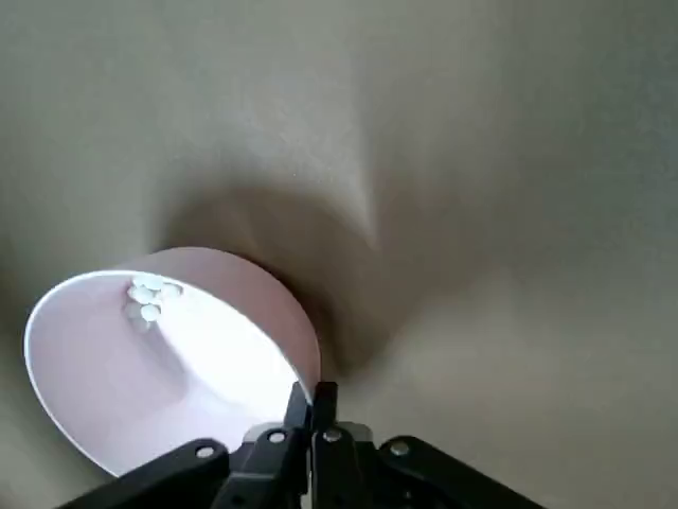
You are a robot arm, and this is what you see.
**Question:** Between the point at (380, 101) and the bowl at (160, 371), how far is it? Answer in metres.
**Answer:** About 0.160m, straight-line.

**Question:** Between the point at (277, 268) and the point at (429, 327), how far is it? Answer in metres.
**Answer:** About 0.067m, straight-line.

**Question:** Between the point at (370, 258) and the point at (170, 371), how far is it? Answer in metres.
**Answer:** About 0.118m, straight-line.

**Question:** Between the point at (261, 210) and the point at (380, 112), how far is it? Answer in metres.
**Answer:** About 0.060m, straight-line.

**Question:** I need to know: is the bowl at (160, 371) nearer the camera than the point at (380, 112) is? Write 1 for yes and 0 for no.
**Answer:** 0

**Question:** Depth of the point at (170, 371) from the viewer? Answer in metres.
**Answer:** Estimated at 0.200m.

